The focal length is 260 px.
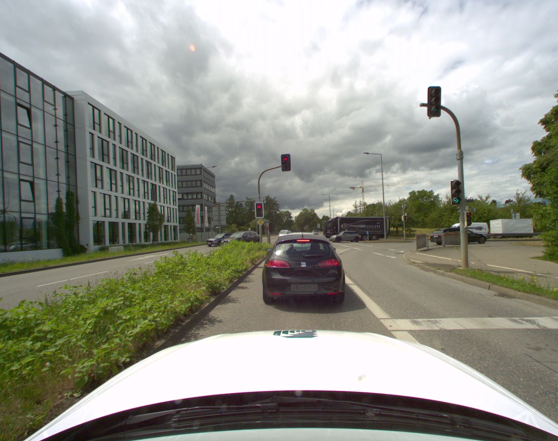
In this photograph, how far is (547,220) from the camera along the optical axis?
36.3 feet

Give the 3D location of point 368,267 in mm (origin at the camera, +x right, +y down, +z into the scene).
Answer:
(3629, 1879, 10455)

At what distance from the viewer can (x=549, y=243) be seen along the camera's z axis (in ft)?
38.1

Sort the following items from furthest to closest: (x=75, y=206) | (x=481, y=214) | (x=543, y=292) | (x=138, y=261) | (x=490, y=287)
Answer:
(x=481, y=214) → (x=75, y=206) → (x=138, y=261) → (x=490, y=287) → (x=543, y=292)

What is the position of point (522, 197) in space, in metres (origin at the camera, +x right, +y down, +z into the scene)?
(45.20, -4.08, 47.07)

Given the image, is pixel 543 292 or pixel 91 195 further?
pixel 91 195

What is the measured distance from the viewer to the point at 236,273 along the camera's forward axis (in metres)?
7.37

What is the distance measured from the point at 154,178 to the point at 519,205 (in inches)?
2649

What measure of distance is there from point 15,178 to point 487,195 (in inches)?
2846

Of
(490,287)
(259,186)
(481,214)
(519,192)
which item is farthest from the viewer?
(519,192)

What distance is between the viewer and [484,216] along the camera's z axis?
128 feet

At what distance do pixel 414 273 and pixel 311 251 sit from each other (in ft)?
16.3

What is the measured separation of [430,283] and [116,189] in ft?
134

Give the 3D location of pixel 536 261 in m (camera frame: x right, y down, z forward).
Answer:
(11.06, 1.74, 10.76)

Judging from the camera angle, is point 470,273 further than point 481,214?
No

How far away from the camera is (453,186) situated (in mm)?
8810

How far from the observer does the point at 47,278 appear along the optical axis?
10.2m

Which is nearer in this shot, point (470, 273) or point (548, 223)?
point (470, 273)

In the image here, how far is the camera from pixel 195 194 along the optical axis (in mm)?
75539

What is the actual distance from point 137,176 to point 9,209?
53.5ft

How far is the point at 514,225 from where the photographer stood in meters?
34.7

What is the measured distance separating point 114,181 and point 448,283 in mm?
41416

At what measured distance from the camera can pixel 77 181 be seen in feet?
106
